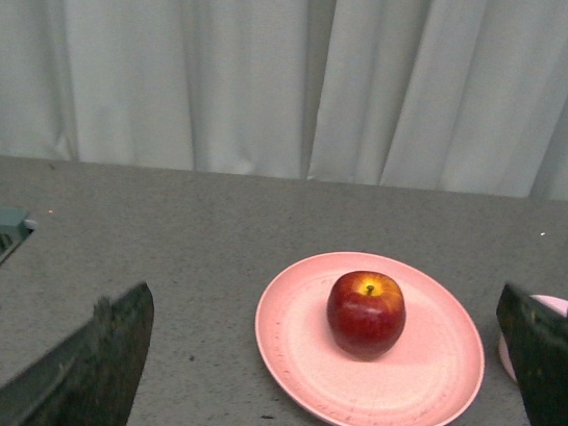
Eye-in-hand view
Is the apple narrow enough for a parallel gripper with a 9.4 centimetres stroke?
Yes

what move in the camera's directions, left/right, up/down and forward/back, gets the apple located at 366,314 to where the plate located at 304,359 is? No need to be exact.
Left 5 centimetres, down 5 centimetres, forward 3 centimetres

